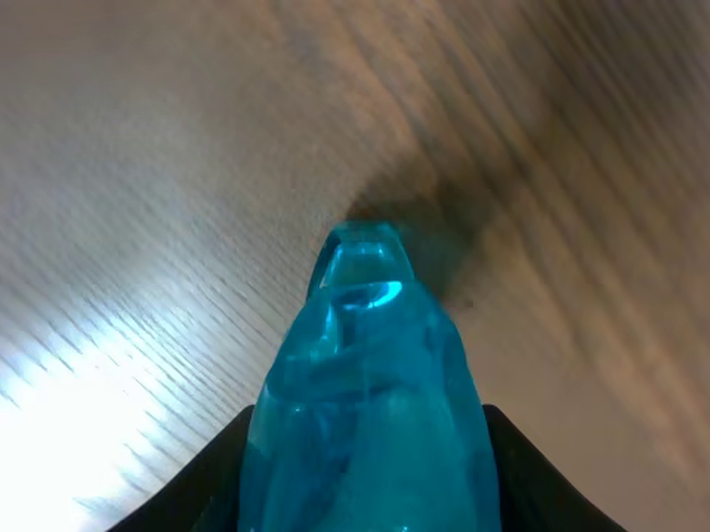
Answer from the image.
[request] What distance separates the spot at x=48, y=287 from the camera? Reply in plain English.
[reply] The depth of the spot at x=48, y=287 is 7.5 in.
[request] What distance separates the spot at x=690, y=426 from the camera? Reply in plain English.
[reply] The depth of the spot at x=690, y=426 is 8.8 in.
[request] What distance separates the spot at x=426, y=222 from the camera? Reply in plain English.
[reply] The depth of the spot at x=426, y=222 is 7.7 in.
